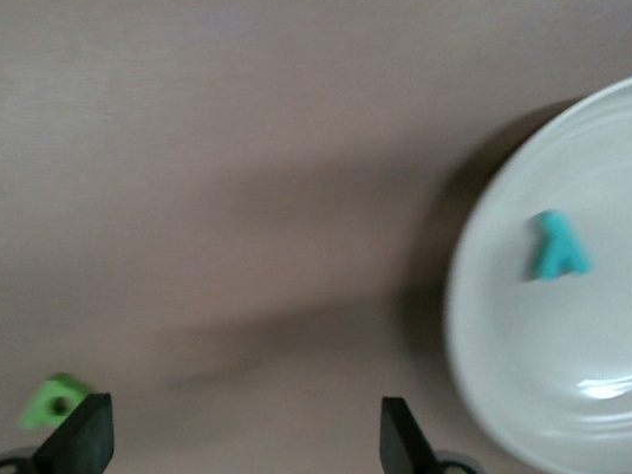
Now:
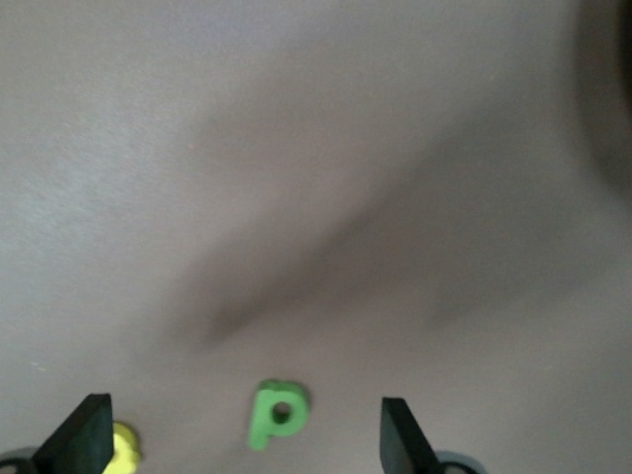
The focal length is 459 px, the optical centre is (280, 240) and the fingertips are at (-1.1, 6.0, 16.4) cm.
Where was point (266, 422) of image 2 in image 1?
[41, 408]
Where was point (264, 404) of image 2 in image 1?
[47, 393]
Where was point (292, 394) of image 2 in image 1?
[73, 395]
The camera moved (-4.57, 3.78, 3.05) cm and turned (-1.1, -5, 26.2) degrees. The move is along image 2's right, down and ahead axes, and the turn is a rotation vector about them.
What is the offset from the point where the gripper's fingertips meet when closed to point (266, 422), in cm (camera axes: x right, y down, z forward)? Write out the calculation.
In image 1: (41, 408)
Lens distortion: small
With the camera's turn undone = (41, 408) rotated by (1.1, 5, -26.2) degrees = (181, 469)
Disparity in x = 181 - 266 = -85 px
Pixels from centre = 181 - 280 = -99 px
Depth = (focal length × move right - pixels from centre × move ahead) / disparity = (459 × (-4.57) - (-99) × 3.05) / (-85) = (-2097.63 - (-301.95)) / (-85) = -1795.68 / (-85) = 21.1 cm
Right of the camera = (x - centre x) × depth / focal length = (266 - 280) × 21.1 / 459 = -0.6 cm
Down from the camera = (y - centre y) × depth / focal length = (422 - 240) × 21.1 / 459 = 8.4 cm
Offset = (right, down, depth) - fingertips = (-0.6, 8.4, 21.1) - (-1.1, 6.0, 16.4) = (0.5, 2.4, 4.7) cm
Between the fingers? no
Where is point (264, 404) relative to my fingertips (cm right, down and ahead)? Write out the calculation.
In image 1: (47, 393)
Lens distortion: small
With the camera's turn undone = (47, 393) rotated by (1.1, 5, -26.2) degrees = (180, 454)
Disparity in x = 180 - 264 = -84 px
Pixels from centre = 180 - 280 = -100 px
Depth = (focal length × move right - pixels from centre × move ahead) / disparity = (459 × (-4.57) - (-100) × 3.05) / (-84) = (-2097.63 - (-305)) / (-84) = -1792.63 / (-84) = 21.3 cm
Right of the camera = (x - centre x) × depth / focal length = (264 - 280) × 21.3 / 459 = -0.7 cm
Down from the camera = (y - centre y) × depth / focal length = (404 - 240) × 21.3 / 459 = 7.6 cm
Offset = (right, down, depth) - fingertips = (-0.7, 7.6, 21.3) - (-1.1, 6.0, 16.4) = (0.4, 1.6, 4.9) cm
Between the fingers? no
